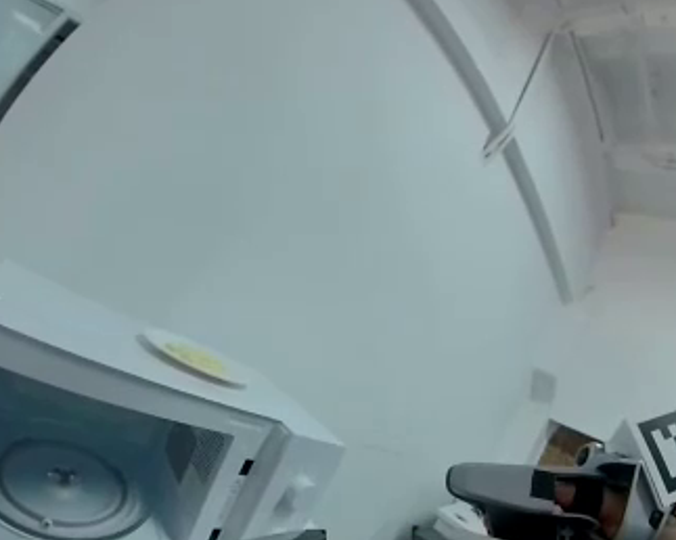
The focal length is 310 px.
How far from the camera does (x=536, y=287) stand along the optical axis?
147.9 cm

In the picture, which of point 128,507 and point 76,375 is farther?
point 128,507

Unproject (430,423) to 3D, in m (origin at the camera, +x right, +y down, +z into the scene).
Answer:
(0.362, 0.591, 1.098)

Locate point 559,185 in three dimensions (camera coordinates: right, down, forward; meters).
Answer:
(1.057, -0.480, 1.397)

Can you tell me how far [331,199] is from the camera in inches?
31.39

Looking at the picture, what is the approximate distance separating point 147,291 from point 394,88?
79.9 cm

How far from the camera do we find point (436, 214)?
1.005 meters

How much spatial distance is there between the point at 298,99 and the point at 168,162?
1.036ft

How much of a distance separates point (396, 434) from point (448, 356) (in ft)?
1.173

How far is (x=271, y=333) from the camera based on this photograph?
0.730 meters

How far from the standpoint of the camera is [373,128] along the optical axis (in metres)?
0.849

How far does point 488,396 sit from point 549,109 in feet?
4.544

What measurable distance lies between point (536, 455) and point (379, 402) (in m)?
1.425

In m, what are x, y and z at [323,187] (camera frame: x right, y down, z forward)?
(-0.035, -0.197, 0.783)

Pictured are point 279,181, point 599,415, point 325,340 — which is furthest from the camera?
point 599,415

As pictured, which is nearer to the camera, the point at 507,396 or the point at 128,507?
the point at 128,507

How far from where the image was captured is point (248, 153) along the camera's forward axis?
68.2cm

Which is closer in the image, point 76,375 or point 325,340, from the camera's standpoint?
point 76,375

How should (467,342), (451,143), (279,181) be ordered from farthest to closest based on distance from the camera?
(467,342), (451,143), (279,181)

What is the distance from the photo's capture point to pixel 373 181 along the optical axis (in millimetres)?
862

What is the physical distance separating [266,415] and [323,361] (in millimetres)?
500

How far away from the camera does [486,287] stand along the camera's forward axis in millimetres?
1207

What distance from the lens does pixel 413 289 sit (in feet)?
3.201
